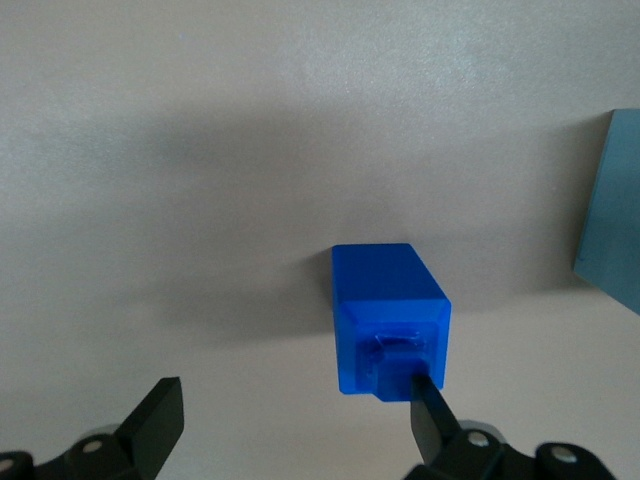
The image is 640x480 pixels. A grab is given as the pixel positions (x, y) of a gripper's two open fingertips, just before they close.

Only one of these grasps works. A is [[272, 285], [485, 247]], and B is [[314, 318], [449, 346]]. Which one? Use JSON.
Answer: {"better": "B", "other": "misses"}

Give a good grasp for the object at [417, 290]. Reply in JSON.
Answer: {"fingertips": [[307, 351], [474, 307]]}

